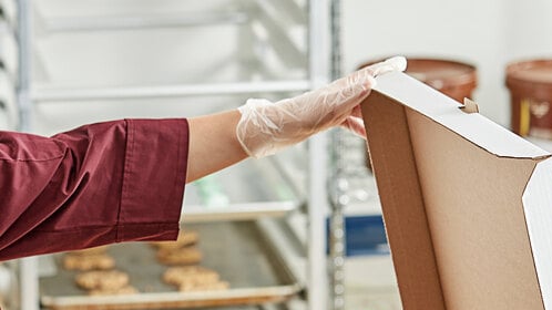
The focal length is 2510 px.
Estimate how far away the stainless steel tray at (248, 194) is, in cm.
468.0
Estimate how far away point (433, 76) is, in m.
4.358
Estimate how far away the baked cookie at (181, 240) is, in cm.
493.6
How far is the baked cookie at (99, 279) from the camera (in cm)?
458.5
